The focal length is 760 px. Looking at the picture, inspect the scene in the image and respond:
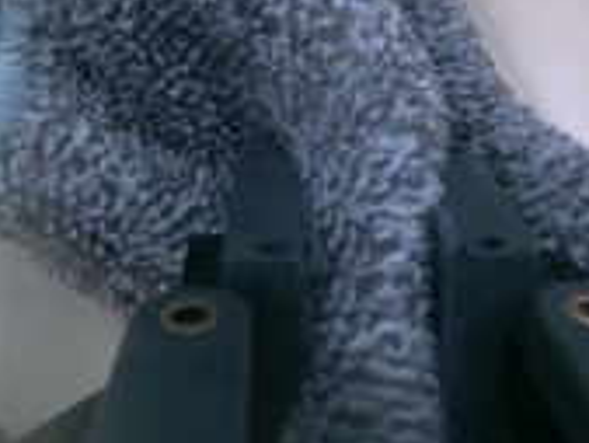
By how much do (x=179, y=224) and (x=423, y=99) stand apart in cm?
3.4

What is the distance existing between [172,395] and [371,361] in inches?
1.00

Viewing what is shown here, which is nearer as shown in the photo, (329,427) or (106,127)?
(329,427)

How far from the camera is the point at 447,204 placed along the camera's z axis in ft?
0.28

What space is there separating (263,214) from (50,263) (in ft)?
0.12

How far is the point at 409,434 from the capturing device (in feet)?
0.25

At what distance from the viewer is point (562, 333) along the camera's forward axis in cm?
6.9

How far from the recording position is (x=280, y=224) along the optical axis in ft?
0.27

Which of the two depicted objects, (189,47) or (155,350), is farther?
(189,47)

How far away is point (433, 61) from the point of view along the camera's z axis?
106mm

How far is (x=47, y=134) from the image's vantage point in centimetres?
9.5

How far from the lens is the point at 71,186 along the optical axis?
3.72 inches

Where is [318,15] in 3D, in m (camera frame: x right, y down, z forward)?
(0.003, -0.025, 0.091)

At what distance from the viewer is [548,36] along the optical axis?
0.14 meters

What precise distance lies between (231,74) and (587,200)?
0.05m

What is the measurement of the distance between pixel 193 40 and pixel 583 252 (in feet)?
0.18

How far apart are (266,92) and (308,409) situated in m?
0.04

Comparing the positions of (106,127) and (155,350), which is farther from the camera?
(106,127)

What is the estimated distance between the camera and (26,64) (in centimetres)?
9.8

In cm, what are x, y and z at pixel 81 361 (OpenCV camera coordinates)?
(-2.9, 1.9, 10.6)

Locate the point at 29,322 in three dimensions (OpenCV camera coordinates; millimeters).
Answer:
(-41, 15, 117)
